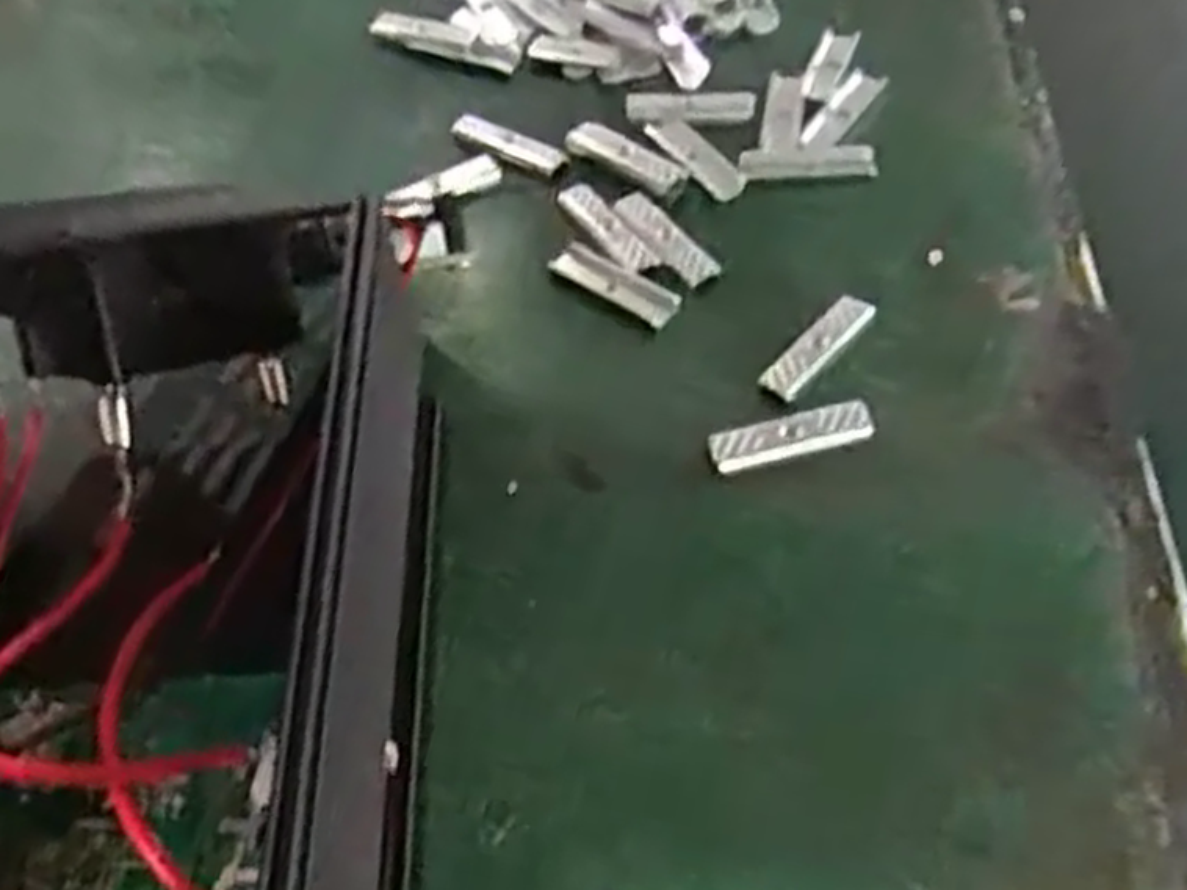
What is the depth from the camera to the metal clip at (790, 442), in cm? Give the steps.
Edge pixels: (709, 457), (872, 417)
Physical size parallel to the image plane: about 3.1 cm
Size in pixels = sqrt((872 - 709)^2 + (457 - 417)^2) = 168 px
Focal length: about 1190 px
Depth = focal length * physical size / size in pixels = 1190 * 3.1 / 168 = 22.0 cm
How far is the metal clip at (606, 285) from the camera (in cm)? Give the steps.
Edge pixels: (559, 252), (673, 316)
Physical size parallel to the image plane: about 2.8 cm
Size in pixels = sqrt((673 - 559)^2 + (316 - 252)^2) = 131 px
Depth = focal length * physical size / size in pixels = 1190 * 2.8 / 131 = 25.4 cm
